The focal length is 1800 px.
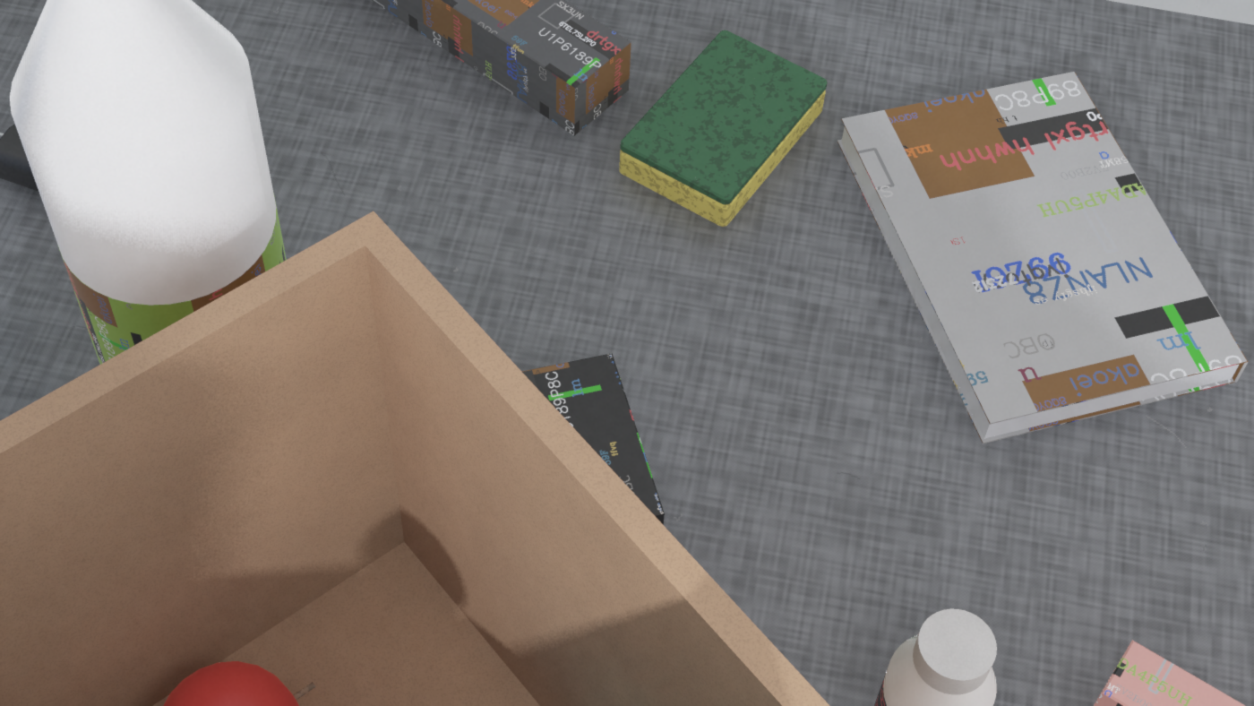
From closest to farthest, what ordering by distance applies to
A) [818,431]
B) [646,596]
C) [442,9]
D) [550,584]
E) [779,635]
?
[646,596]
[550,584]
[779,635]
[818,431]
[442,9]

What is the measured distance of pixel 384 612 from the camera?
2.640 feet

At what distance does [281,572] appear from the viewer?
77.0 centimetres

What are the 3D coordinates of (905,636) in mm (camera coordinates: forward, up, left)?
(810, -127, -125)

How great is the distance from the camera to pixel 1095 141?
0.963 metres

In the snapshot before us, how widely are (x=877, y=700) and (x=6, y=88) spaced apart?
22.72 inches

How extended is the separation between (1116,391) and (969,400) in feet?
0.229

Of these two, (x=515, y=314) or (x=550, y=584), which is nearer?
(x=550, y=584)

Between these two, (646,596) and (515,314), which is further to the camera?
(515,314)

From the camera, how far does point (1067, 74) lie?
99.0cm

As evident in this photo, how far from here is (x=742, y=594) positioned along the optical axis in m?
0.820

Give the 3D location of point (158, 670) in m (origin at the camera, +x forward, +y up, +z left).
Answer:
(0.758, -0.133, 0.197)

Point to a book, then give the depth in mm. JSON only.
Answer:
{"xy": [1036, 256], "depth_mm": 916}

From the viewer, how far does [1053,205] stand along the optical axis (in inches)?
36.84

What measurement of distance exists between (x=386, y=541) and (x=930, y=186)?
0.341 m

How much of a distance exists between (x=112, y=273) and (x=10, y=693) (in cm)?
16.6

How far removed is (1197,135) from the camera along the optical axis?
39.08 inches

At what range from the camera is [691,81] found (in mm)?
968
